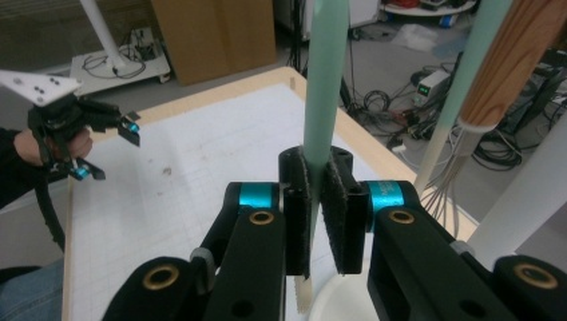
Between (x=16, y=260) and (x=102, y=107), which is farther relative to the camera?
(x=16, y=260)

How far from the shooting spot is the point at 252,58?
208.7cm

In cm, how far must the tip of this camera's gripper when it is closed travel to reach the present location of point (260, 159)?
45.3

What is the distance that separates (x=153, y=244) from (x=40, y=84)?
26.1cm

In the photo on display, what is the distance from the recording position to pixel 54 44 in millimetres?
2171

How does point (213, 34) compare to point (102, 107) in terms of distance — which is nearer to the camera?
point (102, 107)

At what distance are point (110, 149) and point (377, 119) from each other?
1.396 m

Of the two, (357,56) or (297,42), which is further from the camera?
(357,56)

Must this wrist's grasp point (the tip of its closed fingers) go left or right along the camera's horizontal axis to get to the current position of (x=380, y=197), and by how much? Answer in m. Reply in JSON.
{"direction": "right", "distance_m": 0.018}

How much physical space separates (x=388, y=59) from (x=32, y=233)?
2.307 m

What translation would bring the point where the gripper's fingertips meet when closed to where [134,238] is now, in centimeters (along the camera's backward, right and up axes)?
(-34.2, -24.4, -11.8)

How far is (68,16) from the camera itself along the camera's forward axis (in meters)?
2.108

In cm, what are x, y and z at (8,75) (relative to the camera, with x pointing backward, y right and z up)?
(-35.0, -33.3, 10.2)

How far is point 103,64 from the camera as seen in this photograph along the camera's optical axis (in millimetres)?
2110

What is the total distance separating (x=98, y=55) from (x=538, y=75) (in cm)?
277.8

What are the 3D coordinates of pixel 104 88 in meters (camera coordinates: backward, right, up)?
(-1.878, -1.165, 0.460)

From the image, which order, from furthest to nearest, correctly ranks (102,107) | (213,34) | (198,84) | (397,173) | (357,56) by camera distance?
(357,56) > (198,84) > (213,34) > (397,173) > (102,107)

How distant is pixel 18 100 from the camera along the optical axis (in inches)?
79.27

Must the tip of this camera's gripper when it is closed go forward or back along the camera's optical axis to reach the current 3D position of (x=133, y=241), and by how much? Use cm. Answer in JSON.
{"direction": "forward", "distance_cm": 34.0}

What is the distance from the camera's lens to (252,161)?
56.1 centimetres

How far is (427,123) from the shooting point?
156.9 centimetres

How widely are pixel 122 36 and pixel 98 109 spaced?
225.9 cm

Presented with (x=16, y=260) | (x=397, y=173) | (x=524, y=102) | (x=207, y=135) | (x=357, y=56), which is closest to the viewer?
(x=397, y=173)

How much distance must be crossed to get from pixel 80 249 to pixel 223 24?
1.735 metres

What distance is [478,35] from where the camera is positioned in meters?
0.099

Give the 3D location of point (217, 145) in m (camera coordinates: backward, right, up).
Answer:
(-0.601, -0.138, 0.030)

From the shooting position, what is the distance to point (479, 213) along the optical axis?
1.196 meters
